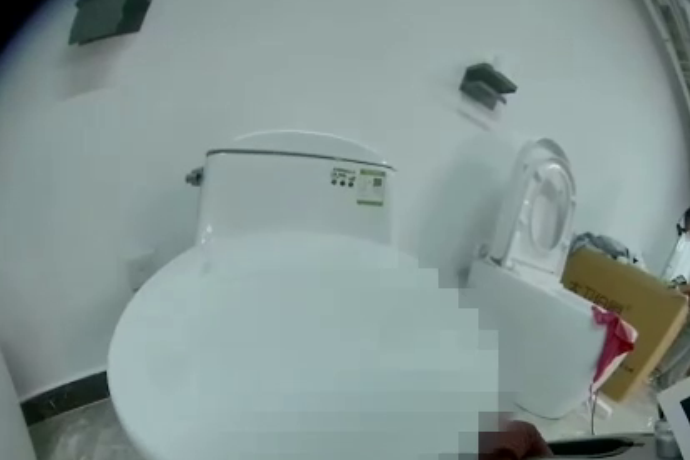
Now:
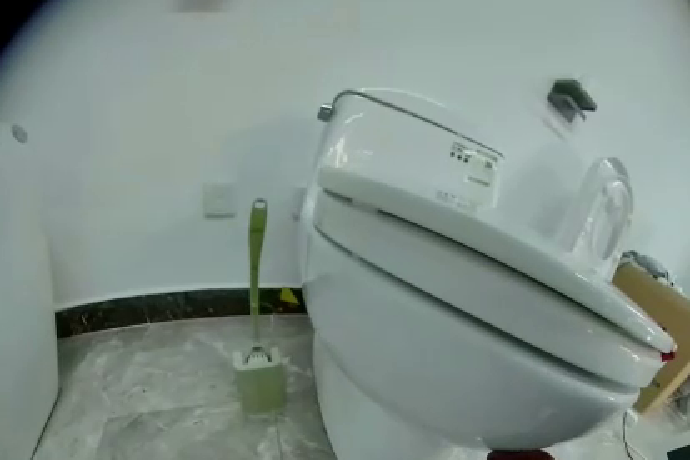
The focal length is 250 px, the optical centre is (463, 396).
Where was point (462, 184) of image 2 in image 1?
[351, 209]
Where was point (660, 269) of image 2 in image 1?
[619, 247]
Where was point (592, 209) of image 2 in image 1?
[525, 198]
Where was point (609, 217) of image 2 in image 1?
[550, 203]
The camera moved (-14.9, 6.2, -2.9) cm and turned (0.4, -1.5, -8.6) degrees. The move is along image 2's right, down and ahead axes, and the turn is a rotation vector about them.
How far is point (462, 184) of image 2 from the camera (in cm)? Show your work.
In image 1: (351, 209)
Lens distortion: too large to triangulate
Estimated depth ≈ 43.9 cm
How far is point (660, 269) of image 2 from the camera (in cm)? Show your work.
In image 1: (619, 247)
Lens distortion: too large to triangulate
Estimated depth ≈ 115.5 cm
